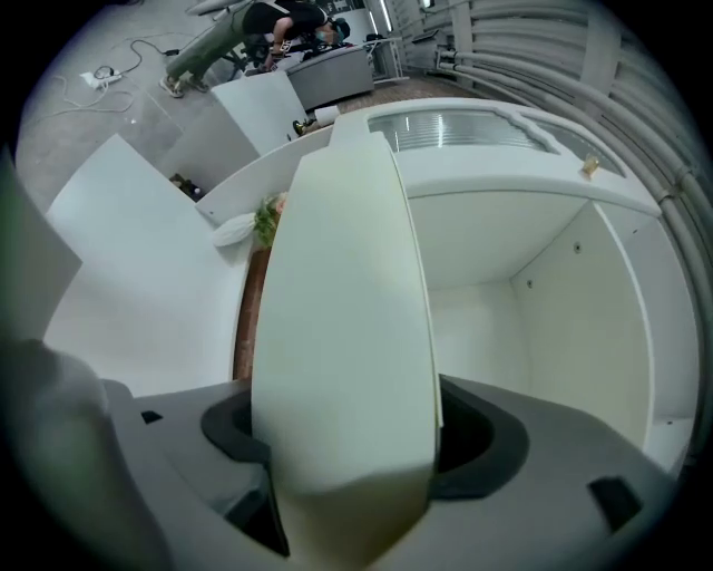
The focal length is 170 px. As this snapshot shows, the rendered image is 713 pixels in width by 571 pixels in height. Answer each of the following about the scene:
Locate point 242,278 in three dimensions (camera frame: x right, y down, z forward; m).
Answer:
(-0.411, -0.024, 0.535)

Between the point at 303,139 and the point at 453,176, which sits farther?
the point at 303,139

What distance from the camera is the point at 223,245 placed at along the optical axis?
53.2 cm

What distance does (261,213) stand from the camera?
389mm

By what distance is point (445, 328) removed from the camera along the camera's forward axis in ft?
1.003

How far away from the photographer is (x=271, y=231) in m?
0.397

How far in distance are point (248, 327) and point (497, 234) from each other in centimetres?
66.6

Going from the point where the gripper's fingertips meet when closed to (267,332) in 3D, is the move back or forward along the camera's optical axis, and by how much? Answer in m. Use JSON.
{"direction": "back", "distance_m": 0.037}

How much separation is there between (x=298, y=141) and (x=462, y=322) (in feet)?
1.701

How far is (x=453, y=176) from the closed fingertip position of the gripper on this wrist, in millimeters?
162

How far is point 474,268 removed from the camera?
0.244 meters

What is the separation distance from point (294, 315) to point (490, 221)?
0.654 feet

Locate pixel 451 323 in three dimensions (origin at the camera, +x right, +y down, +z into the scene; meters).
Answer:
(0.188, 0.077, 0.304)

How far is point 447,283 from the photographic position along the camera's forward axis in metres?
0.306

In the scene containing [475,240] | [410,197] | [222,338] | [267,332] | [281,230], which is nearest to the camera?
[267,332]

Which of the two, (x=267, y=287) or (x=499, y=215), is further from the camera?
(x=499, y=215)

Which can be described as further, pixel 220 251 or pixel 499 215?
pixel 220 251

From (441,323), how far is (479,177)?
27.3 cm

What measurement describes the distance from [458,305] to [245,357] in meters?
0.618

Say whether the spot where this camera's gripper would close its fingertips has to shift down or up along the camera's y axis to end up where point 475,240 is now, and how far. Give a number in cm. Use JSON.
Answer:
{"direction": "up", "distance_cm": 10.7}

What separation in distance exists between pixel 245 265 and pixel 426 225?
620 mm

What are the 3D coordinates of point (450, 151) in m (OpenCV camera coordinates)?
(0.090, -0.129, 0.124)

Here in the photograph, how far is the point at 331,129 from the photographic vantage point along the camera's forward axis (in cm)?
27.5

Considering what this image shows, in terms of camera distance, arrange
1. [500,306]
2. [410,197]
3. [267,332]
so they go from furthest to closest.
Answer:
[500,306] → [410,197] → [267,332]

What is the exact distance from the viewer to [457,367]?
0.888 feet

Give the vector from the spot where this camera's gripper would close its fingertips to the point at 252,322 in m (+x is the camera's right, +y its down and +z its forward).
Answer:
(-0.347, 0.075, 0.403)

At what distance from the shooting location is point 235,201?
16.83 inches
